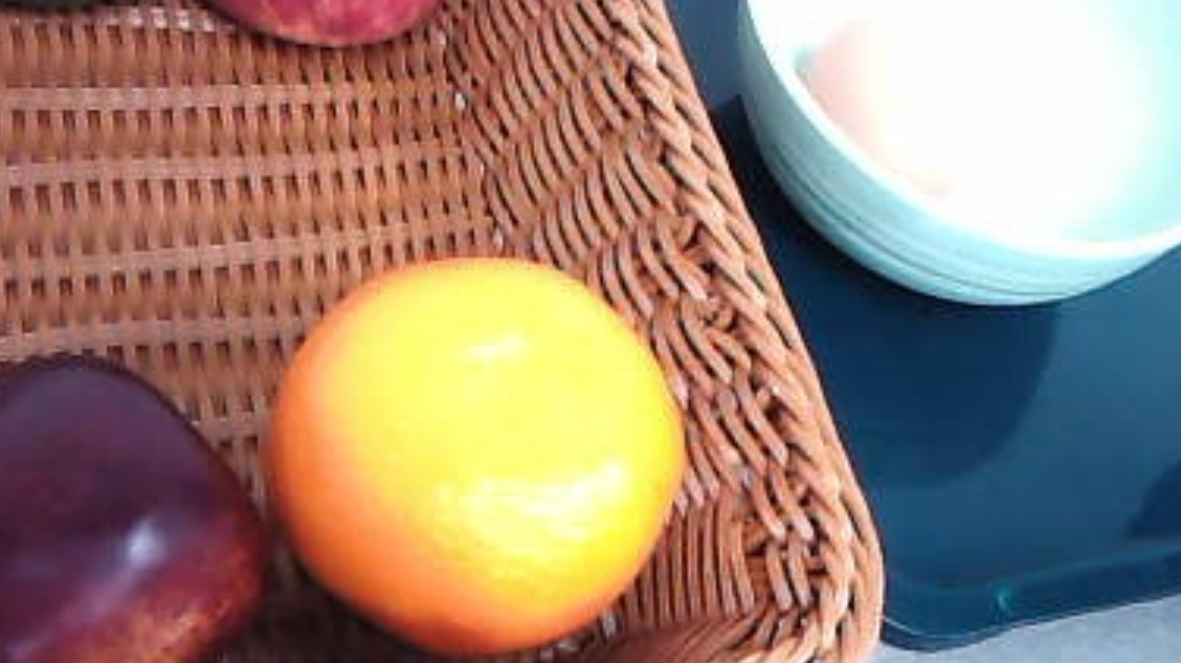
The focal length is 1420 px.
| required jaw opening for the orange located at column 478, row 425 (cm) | 7.3 |
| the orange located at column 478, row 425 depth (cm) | 24.8 |
